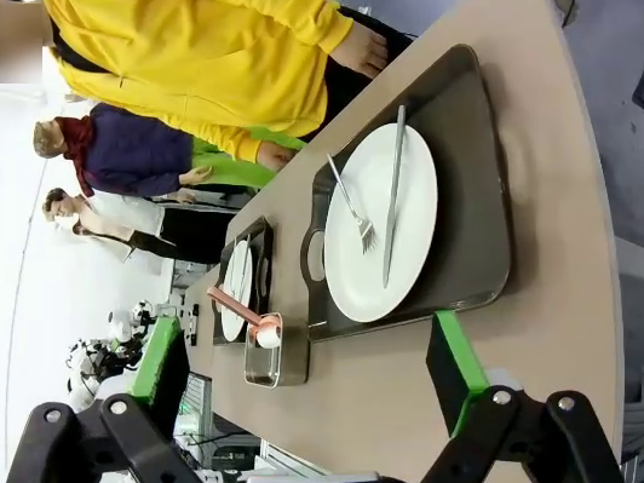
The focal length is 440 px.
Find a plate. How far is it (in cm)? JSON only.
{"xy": [354, 274], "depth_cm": 60.3}
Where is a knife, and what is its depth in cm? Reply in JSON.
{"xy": [402, 110], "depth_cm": 54.5}
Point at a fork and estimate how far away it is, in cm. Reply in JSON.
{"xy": [364, 225], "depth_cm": 60.5}
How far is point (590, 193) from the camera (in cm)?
31.0
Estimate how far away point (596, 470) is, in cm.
6.4
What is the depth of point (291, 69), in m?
0.811
